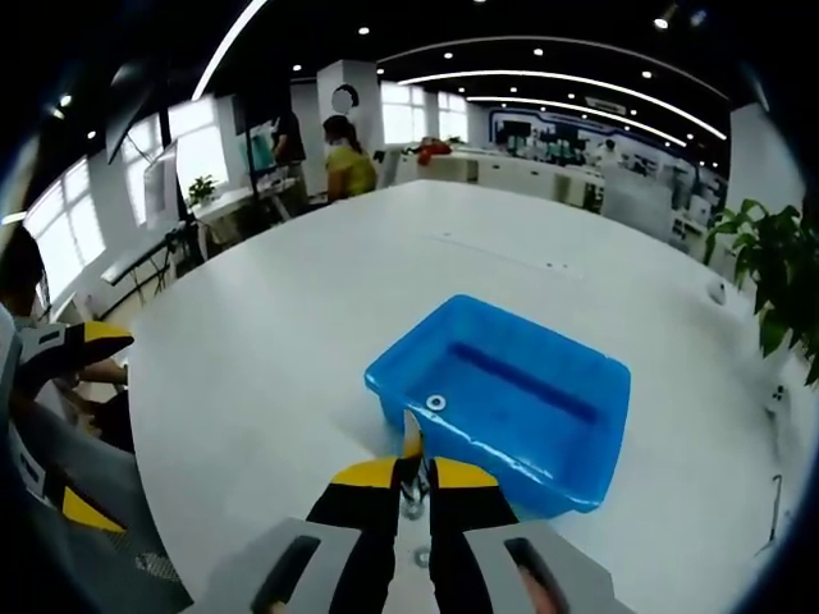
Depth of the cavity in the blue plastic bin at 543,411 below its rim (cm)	5.1cm
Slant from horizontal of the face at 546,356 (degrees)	82°
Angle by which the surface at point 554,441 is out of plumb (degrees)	89°
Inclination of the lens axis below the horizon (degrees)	35°
